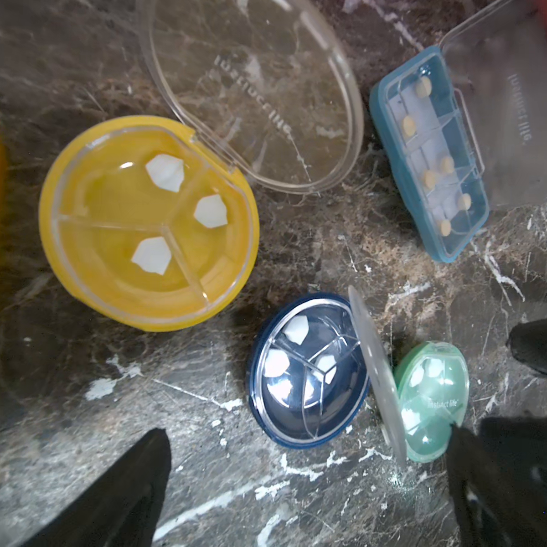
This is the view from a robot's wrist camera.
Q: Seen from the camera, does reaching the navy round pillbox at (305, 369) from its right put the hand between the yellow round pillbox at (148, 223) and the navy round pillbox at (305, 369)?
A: no
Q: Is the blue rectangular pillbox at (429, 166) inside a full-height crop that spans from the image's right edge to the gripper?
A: yes
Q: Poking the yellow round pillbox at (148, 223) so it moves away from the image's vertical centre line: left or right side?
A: right
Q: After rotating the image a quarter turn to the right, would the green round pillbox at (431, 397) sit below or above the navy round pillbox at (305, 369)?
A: below
